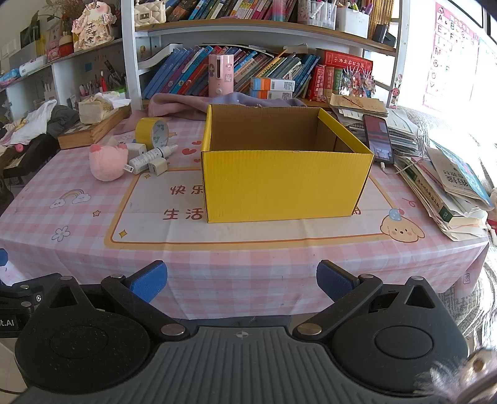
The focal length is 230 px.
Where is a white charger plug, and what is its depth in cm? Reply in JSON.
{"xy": [157, 166], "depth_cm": 42.8}
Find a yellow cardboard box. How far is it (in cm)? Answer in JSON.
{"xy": [286, 183], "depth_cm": 30.6}
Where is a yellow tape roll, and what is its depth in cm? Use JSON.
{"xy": [152, 132], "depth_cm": 45.6}
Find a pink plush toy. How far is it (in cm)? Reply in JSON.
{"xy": [107, 163], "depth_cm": 38.3}
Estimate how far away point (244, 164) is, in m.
0.279
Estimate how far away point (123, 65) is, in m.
0.818
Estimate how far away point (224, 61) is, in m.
0.627
